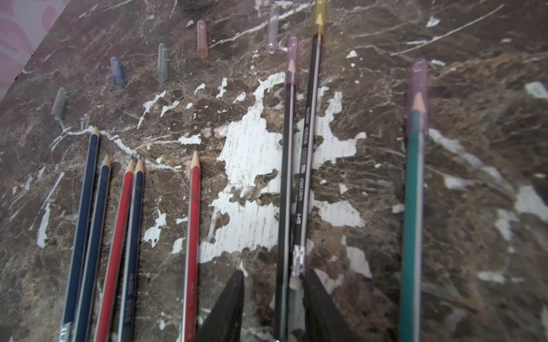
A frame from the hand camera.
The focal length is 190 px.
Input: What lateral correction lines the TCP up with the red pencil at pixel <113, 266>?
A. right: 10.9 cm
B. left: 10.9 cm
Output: B
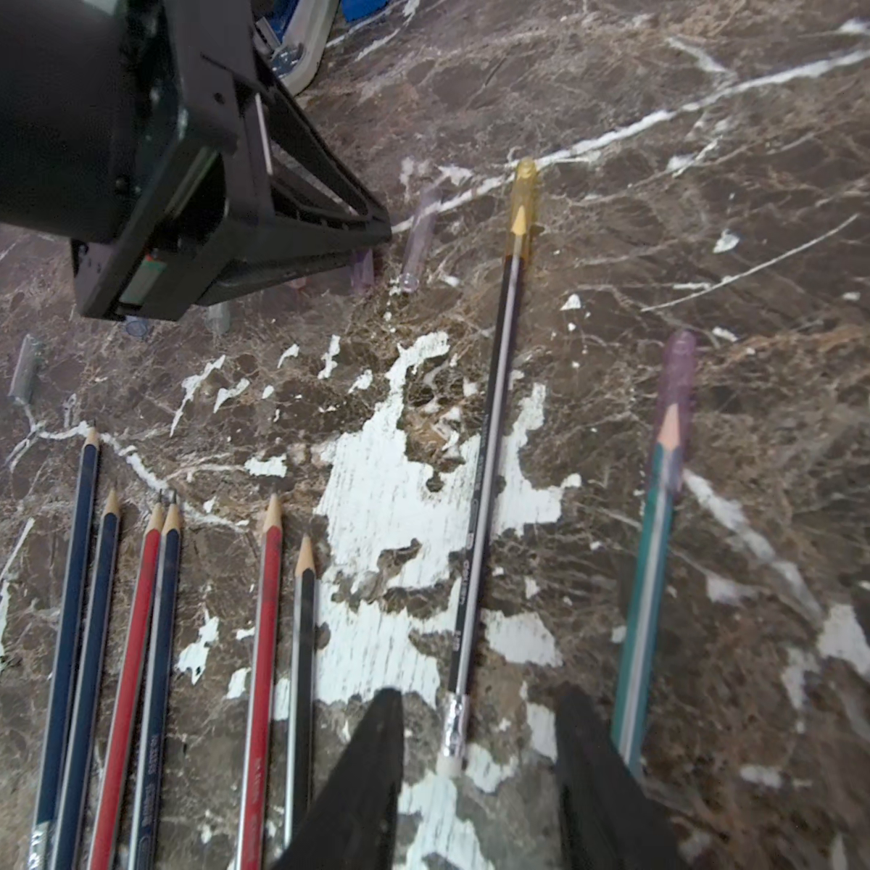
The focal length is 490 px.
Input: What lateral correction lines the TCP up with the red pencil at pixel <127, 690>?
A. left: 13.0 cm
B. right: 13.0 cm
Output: A
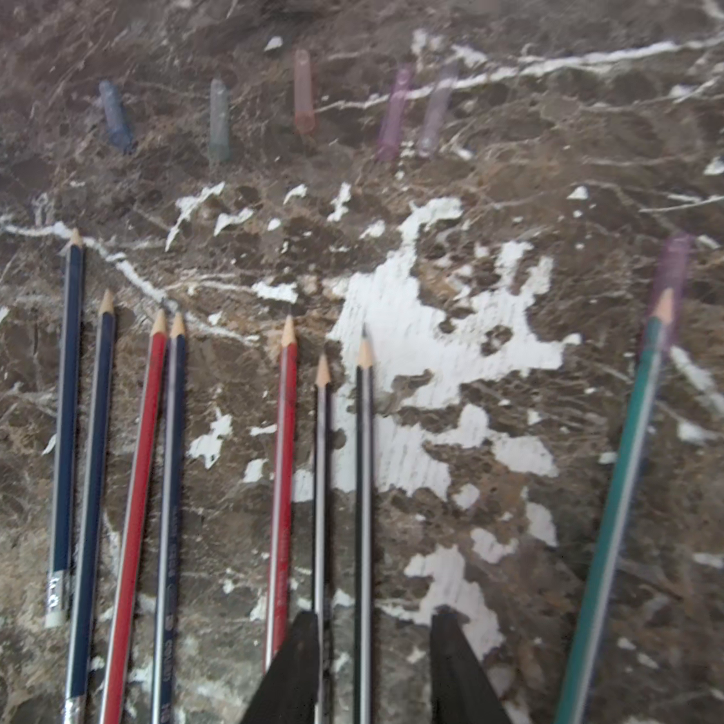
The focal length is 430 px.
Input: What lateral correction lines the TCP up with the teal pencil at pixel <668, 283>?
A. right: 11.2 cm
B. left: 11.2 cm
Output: A
